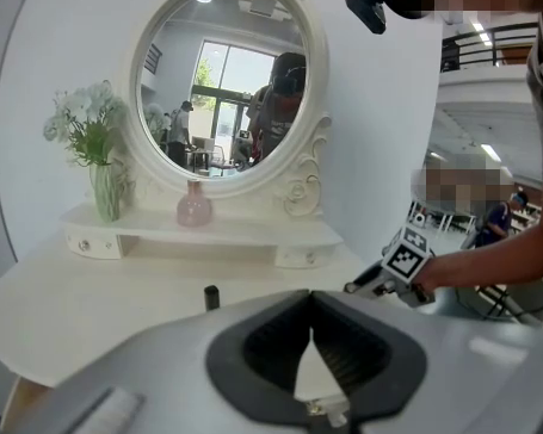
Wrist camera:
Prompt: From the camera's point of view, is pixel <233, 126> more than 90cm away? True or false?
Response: false

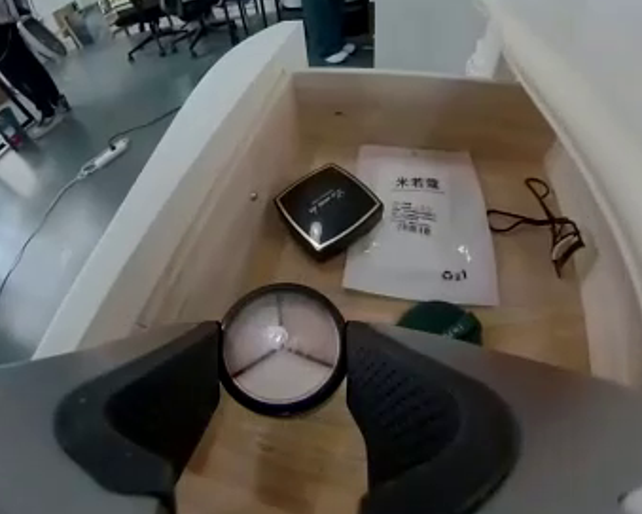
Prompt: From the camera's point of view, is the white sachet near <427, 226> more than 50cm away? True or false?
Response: false

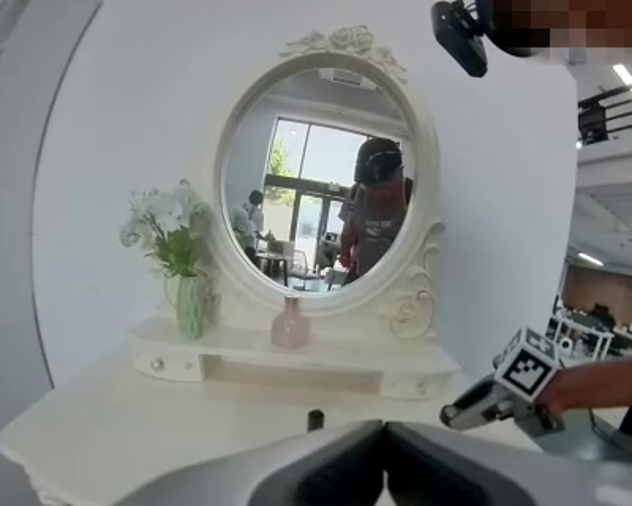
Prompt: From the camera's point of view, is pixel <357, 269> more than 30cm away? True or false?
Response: true

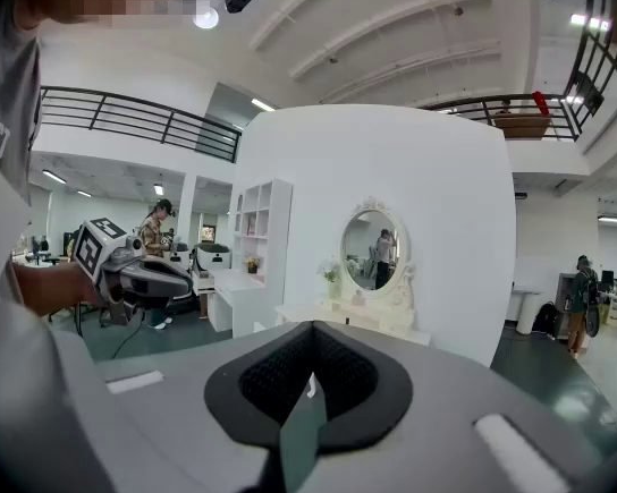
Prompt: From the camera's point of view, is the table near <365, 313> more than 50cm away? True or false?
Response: true

